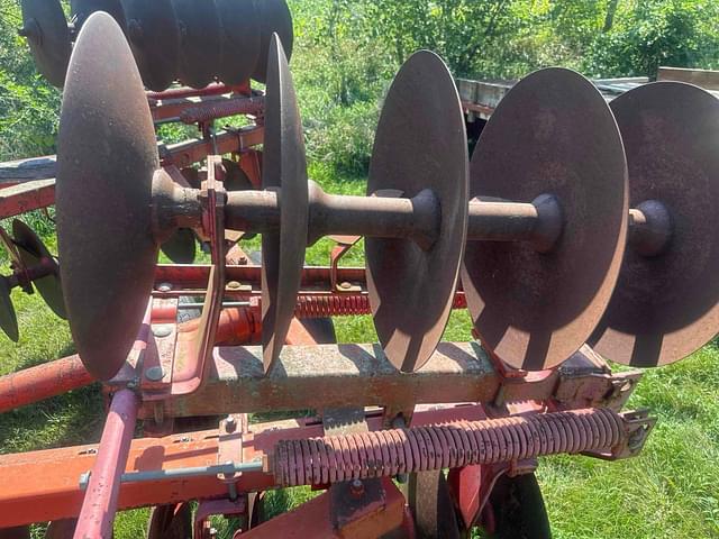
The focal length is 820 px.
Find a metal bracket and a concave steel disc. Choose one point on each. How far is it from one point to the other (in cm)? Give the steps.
Metal bracket: at (633, 439), depth ≈ 127.8 cm
Concave steel disc: at (106, 198), depth ≈ 108.0 cm
Offset in the image plane ≈ 84.1 cm
Depth offset = 127.8 - 108.0 = 19.8 cm
Distance = √(offset in the image plane² + depth offset²) = √(84.1² + 19.8²) = 86.4 cm
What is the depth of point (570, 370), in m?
1.301
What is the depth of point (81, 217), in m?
1.062
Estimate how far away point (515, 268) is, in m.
1.363
